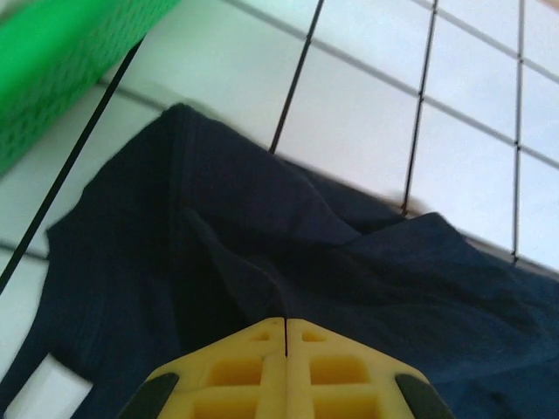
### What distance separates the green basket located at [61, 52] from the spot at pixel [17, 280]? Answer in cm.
11.2 centimeters.

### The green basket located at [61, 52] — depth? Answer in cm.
10.1 centimeters.

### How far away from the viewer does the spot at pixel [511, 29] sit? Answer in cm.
33.3 centimeters.

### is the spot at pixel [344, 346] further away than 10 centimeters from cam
No.

